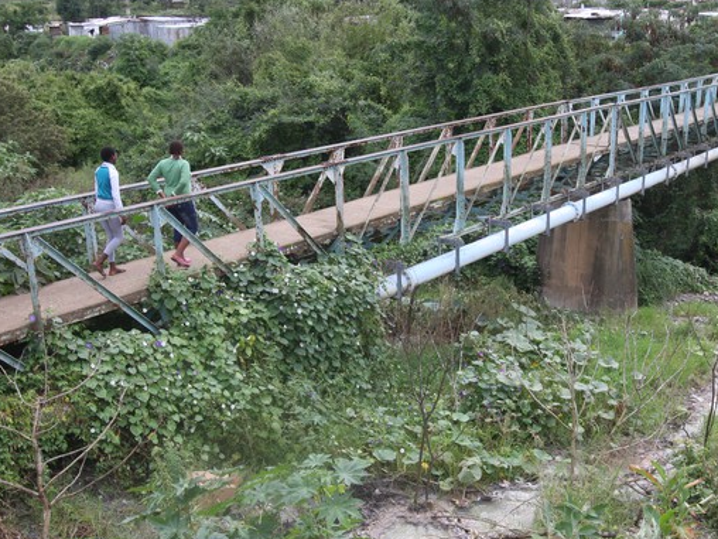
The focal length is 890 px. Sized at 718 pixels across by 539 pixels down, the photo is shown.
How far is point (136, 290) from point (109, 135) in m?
22.4

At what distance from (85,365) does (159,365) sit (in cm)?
50

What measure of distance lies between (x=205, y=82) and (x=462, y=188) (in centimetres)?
1917

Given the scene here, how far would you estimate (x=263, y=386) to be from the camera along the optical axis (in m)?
7.00

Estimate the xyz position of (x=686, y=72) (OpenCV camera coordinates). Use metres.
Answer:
(8.45, -5.08, 22.49)

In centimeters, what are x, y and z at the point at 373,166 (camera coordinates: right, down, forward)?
(31, -211, 1821)

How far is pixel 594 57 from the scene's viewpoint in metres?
22.8

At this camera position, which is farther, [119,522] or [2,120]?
[2,120]

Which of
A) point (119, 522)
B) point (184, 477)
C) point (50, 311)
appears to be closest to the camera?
point (184, 477)

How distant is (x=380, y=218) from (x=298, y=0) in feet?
83.3

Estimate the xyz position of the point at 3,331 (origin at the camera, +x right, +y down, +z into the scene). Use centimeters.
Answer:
(-248, 44, 638)

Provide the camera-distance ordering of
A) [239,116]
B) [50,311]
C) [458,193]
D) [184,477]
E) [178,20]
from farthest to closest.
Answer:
[178,20]
[239,116]
[458,193]
[50,311]
[184,477]

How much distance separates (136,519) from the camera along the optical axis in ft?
11.4

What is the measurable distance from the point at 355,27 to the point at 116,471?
76.6 feet

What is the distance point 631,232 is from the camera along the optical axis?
14.6 m

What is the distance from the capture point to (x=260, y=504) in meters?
3.52

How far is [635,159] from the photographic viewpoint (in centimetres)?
1435

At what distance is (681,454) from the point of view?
6.32 m

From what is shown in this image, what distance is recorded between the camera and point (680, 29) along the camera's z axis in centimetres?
2434

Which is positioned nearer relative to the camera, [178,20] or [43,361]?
[43,361]

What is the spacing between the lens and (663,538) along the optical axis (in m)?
4.51

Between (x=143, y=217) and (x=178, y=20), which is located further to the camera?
(x=178, y=20)

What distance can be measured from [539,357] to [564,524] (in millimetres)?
5017
